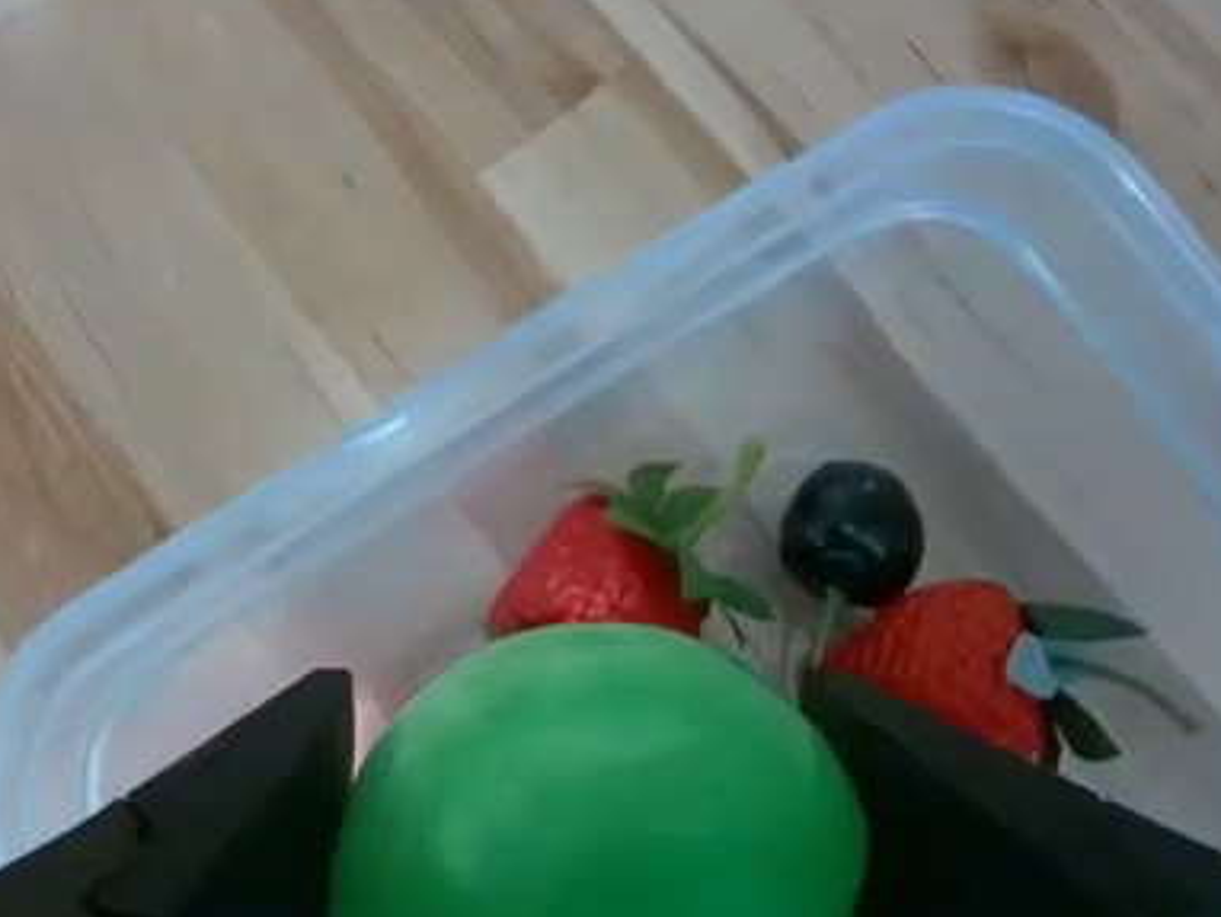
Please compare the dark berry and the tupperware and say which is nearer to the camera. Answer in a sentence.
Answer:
Comparing the dark berry with the tupperware, the nearer to the camera is the dark berry.
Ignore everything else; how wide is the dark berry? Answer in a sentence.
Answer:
The real width of the dark berry is roughly 23 mm.
